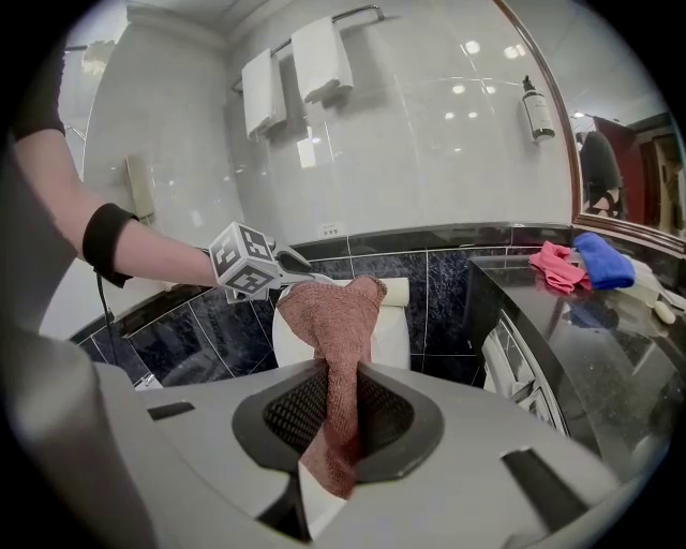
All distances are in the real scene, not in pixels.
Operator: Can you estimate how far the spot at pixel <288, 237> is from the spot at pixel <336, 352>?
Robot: 54.4 cm.
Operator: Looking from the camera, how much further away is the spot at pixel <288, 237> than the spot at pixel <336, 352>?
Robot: 46.8 cm.
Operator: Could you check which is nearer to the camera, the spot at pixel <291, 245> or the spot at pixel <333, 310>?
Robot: The spot at pixel <333, 310>.
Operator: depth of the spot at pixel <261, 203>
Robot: 55.0 cm.
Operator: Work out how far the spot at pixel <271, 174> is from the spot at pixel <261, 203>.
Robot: 12.0 cm.
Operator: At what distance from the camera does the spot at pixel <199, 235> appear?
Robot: 44.8 cm.
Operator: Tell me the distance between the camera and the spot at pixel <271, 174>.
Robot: 48.7 cm.
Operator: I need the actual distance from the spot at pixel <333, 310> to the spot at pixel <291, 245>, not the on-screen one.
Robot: 52.4 cm.
